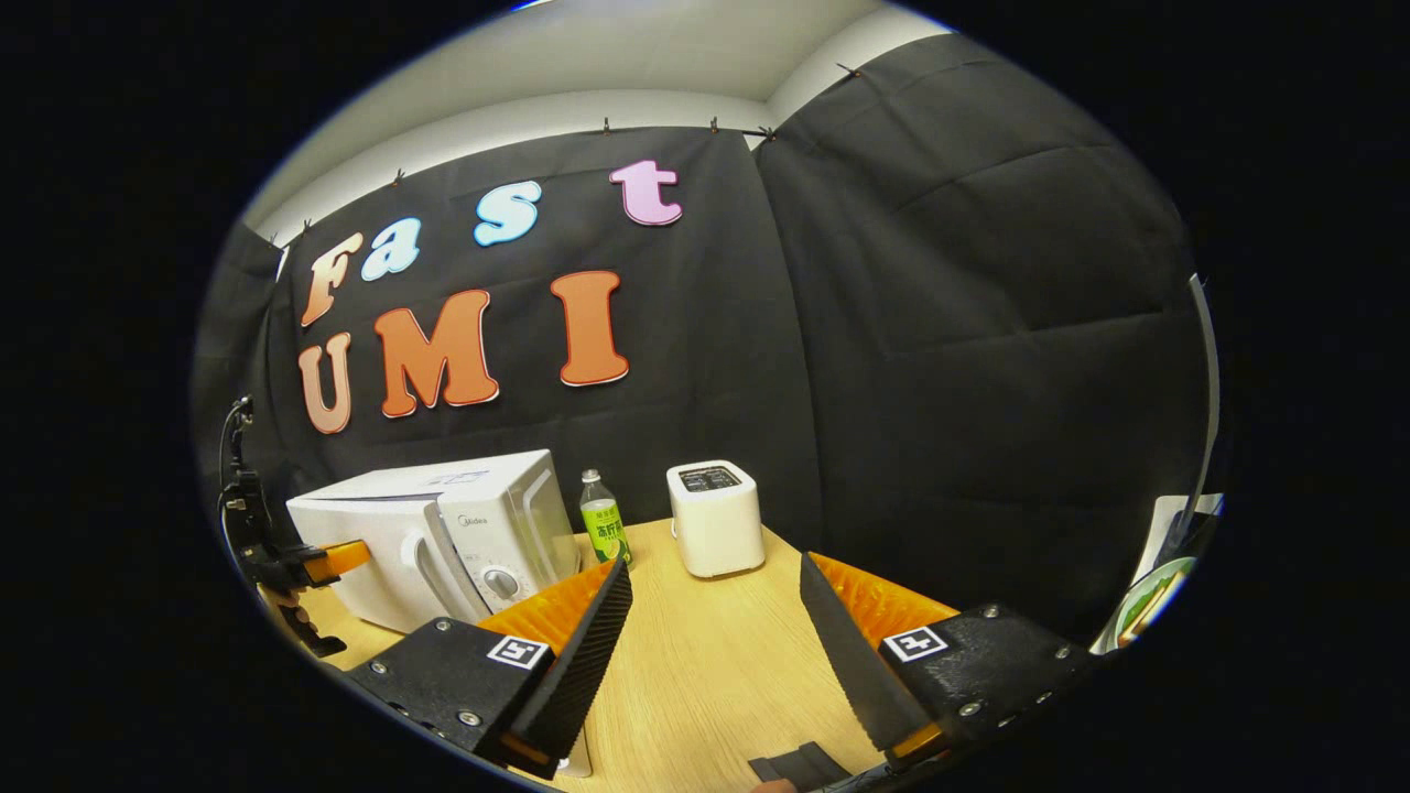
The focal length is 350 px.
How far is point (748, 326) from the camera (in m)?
0.97
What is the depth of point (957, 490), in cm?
59.1
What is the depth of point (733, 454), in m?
0.96
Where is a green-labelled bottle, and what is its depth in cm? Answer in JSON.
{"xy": [603, 518], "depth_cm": 51.4}
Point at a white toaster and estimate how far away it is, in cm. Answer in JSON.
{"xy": [716, 518], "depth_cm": 47.5}
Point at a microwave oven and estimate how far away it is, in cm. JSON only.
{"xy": [441, 529], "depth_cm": 27.7}
